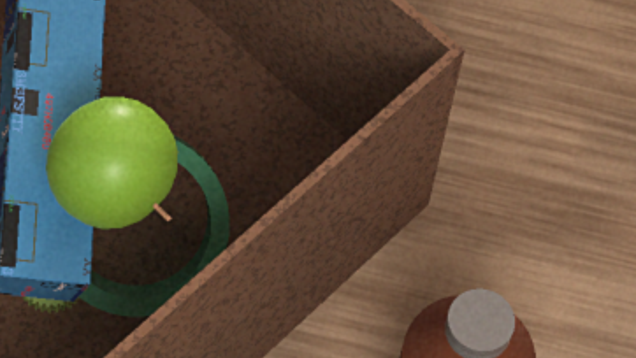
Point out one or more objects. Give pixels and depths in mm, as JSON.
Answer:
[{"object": "box", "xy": [32, 116], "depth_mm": 871}]

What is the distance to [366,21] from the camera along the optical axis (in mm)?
903

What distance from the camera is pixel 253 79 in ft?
3.398

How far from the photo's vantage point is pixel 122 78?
1.032m

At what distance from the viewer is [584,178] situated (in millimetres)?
1024
